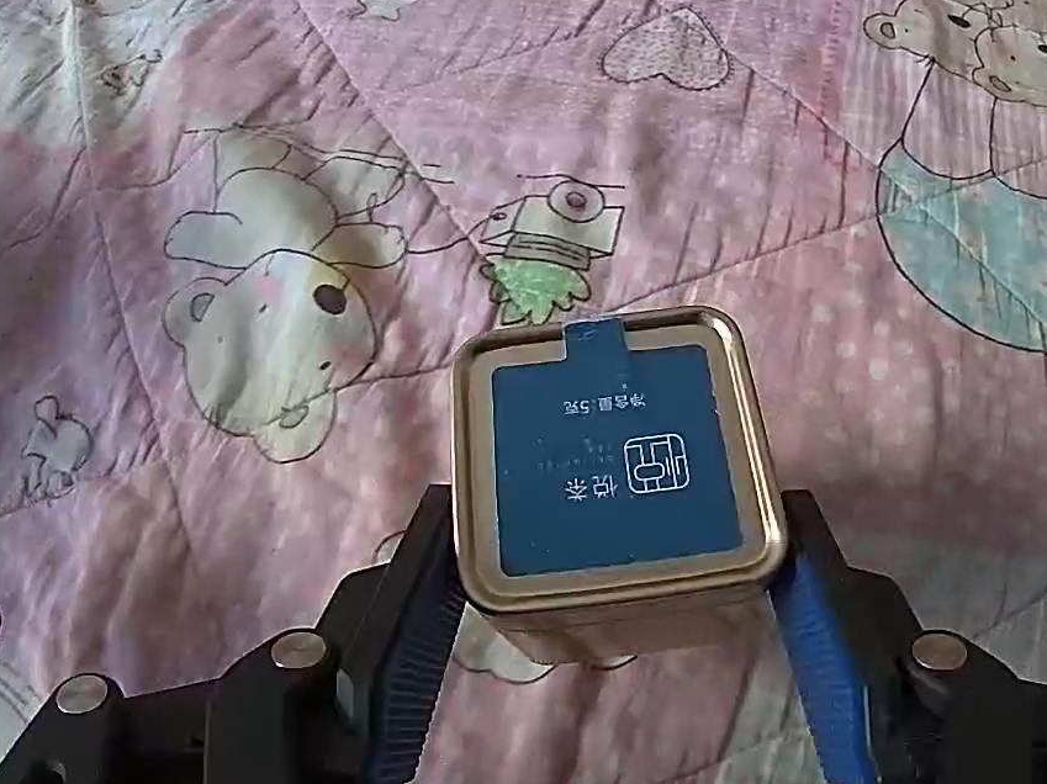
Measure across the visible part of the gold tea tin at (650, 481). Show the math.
Actual size ≈ 4.7 cm
Edge pixels: (454, 505), (771, 467)
Apparent size = √((771 - 454)² + (505 - 467)²) = 319 px
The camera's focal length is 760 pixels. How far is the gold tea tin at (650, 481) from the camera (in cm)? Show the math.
Distance = focal length · actual size / apparent size = 760 · 4.7 / 319 = 11.2 cm
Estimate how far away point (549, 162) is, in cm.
24.0
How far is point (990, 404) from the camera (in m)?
0.19
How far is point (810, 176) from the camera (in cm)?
23.2
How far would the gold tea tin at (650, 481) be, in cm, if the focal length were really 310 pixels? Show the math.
Distance = focal length · actual size / apparent size = 310 · 4.7 / 319 = 4.6 cm
